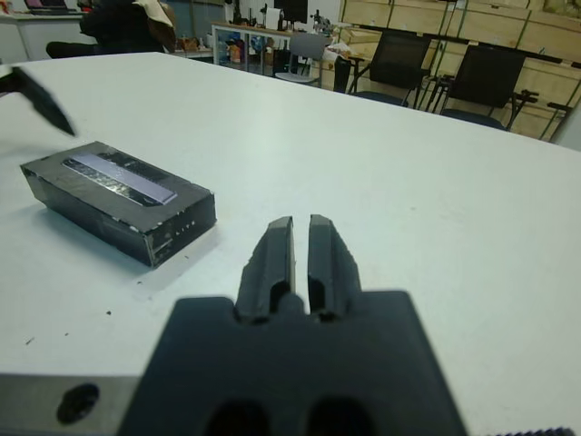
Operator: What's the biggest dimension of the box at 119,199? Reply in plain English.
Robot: Looks like 0.123 meters.
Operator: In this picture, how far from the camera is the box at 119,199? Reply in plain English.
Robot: 0.159 meters or so.
